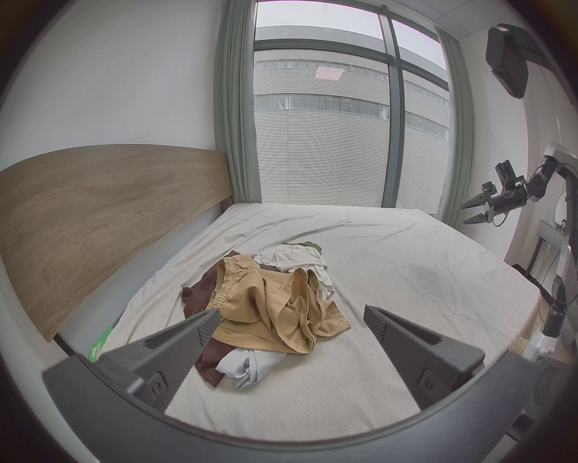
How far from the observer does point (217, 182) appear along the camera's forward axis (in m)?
1.091

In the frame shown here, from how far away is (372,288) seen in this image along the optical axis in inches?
17.98

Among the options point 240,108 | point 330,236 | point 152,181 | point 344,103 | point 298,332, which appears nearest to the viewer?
point 298,332

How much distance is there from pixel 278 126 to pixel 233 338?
1.566 m

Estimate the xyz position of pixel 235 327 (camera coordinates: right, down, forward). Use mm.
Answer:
(-106, 188, 269)

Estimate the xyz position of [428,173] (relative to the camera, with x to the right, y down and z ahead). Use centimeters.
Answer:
(153.4, -64.4, 129.0)

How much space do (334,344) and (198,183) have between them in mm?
1007

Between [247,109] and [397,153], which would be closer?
[247,109]

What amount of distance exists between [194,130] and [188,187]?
45.9 cm

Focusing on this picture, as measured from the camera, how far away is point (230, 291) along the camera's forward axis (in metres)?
0.292

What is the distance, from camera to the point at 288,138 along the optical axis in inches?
52.07

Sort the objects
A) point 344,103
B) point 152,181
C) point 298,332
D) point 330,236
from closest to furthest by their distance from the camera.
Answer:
point 298,332, point 152,181, point 330,236, point 344,103

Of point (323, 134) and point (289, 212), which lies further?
point (323, 134)

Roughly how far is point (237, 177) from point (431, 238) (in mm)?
1542

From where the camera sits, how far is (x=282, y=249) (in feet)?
2.074

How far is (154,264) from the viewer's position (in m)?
0.511

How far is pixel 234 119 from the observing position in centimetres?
108.2

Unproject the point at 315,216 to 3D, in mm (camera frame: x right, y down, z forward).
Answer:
(190, -111, 1097)

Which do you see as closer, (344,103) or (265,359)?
(265,359)

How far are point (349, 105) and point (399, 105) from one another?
1.654 ft

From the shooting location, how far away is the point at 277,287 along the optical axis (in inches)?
12.85

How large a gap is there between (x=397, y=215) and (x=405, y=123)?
3.188 feet

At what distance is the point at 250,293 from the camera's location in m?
0.278
